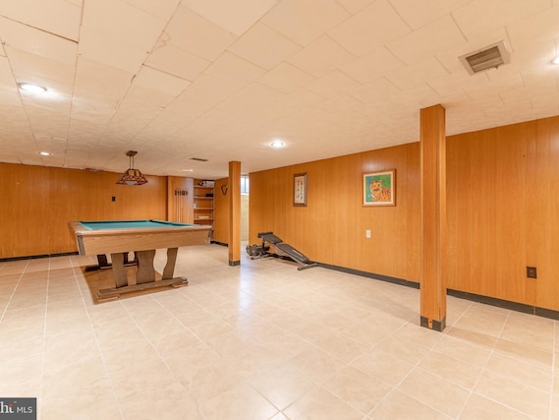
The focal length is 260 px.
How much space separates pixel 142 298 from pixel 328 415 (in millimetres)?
3347

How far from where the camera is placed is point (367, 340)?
8.78 feet

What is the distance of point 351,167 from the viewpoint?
5509mm

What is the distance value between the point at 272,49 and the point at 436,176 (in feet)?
7.23

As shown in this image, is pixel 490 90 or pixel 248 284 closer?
pixel 490 90

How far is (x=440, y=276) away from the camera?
9.45 ft

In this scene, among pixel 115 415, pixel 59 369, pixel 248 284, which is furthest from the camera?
pixel 248 284

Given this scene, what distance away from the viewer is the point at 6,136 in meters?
4.38

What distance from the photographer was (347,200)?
18.3 ft

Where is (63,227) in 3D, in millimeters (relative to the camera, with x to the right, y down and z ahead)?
(-6304, 515, 7633)

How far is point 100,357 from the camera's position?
7.82 ft

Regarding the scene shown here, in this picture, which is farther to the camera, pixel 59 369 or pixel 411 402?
pixel 59 369

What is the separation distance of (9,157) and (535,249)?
1029 cm

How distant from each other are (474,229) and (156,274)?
5700mm

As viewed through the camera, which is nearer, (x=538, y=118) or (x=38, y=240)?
(x=538, y=118)

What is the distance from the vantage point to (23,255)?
7.04m

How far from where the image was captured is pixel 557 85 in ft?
7.98

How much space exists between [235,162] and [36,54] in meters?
4.35

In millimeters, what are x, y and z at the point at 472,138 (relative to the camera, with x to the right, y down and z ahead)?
(2912, -1083, 3852)

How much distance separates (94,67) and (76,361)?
256 cm

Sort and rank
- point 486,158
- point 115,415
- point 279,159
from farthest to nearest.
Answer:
point 279,159
point 486,158
point 115,415

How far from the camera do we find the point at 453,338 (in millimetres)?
2708

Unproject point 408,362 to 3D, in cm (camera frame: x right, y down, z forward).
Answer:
(115, 136, 229)
